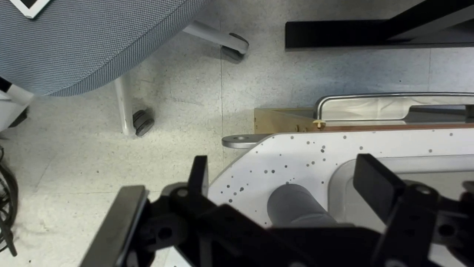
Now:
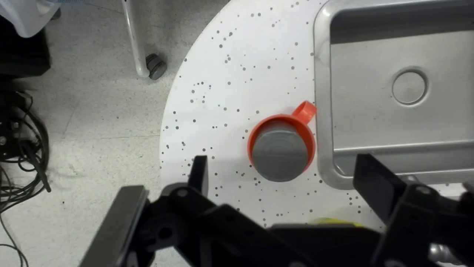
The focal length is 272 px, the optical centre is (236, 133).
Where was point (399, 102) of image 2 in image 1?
hidden
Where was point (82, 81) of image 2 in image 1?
[61, 132]
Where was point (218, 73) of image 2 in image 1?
hidden
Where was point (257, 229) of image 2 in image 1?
on the gripper
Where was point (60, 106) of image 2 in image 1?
[34, 157]
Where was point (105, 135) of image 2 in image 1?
[82, 190]
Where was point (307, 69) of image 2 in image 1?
hidden
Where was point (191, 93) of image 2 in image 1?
hidden
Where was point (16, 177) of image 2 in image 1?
out of view
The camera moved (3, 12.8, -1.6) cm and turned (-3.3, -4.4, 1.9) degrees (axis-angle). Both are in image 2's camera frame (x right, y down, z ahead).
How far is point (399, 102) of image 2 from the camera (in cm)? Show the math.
Same point in image 1: hidden, so can't triangulate
Depth ≈ 31.9 cm
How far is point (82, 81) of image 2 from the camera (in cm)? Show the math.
Same point in image 1: (61, 132)
Lens distortion: small
Corrected for the turn = (61, 132) rotated by (3.3, 4.4, -1.9) degrees = (89, 122)
Disparity in y = 122 - 81 = 41 px
Pixels from centre = 122 - 133 = -11 px
Depth = (focal length * move down - pixels from centre * move ahead) / disparity = (272 * 12.8 - (-11) * (-1.6)) / 41 = (3481.6 - 17.6) / 41 = 3464 / 41 = 84.5 cm
